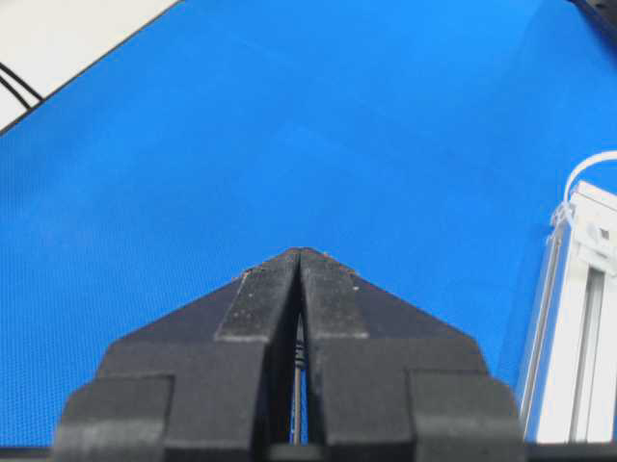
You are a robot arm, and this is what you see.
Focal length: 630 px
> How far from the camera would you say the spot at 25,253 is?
Maybe 0.260 m.
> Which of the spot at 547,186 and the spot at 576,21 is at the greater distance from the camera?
The spot at 576,21 lies farther out.
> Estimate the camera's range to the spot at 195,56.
Somewhere near 0.369 m.
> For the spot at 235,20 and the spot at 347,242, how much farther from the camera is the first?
Around 0.098 m, I think.
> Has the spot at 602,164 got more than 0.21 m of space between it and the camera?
yes
